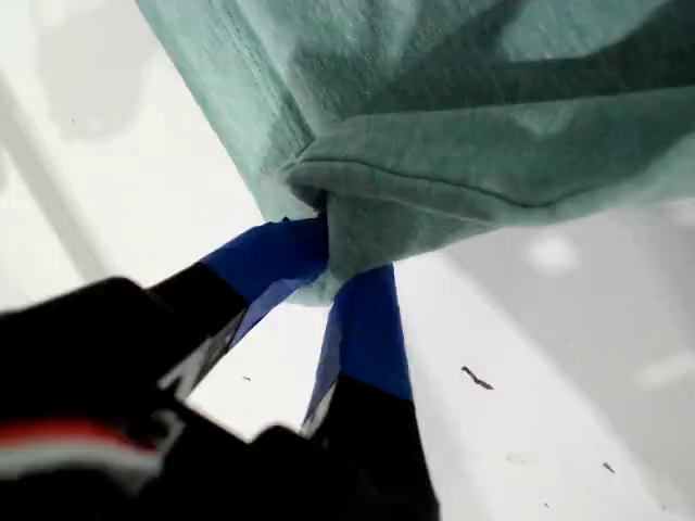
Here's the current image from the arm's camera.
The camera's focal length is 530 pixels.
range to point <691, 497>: 162 mm.
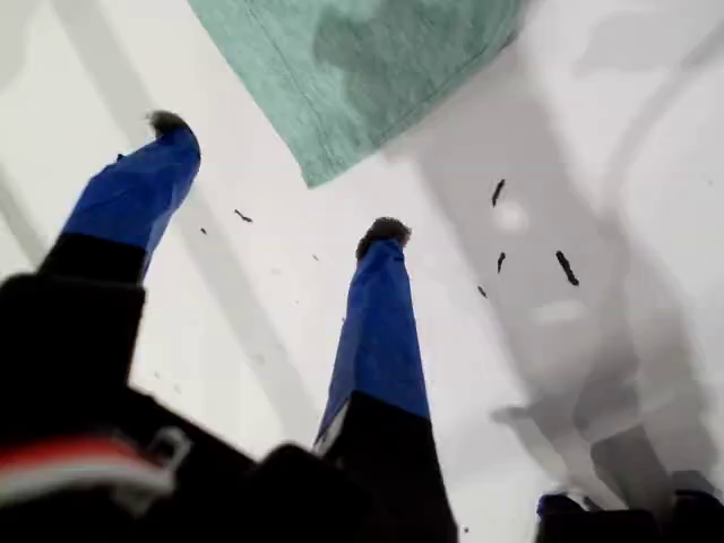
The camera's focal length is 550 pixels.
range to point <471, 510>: 276 mm.
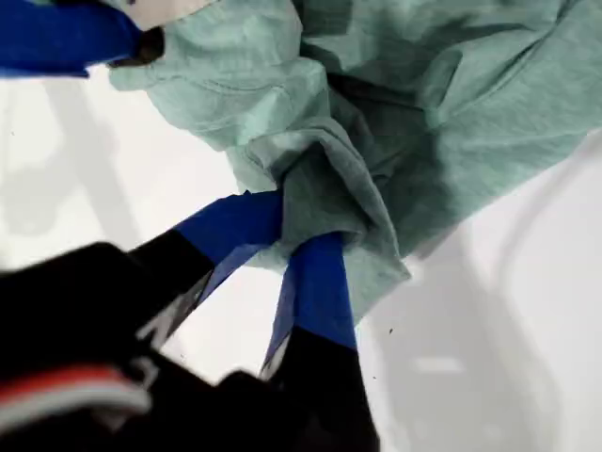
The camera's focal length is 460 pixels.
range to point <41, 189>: 312 mm.
